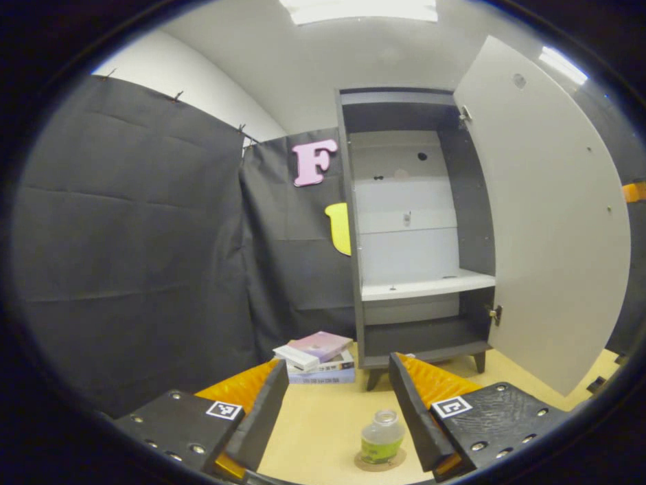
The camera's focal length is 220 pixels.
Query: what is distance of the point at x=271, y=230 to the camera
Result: 1133 mm.
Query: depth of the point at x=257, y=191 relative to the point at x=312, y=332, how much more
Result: 207 mm.
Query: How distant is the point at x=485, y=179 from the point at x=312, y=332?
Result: 1008 mm.
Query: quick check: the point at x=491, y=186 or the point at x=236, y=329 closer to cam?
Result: The point at x=491, y=186.
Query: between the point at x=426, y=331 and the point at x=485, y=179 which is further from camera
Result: The point at x=426, y=331.
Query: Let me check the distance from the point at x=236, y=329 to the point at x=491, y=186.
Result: 1164 mm.
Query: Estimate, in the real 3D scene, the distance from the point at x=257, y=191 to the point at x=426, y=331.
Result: 1147 mm.
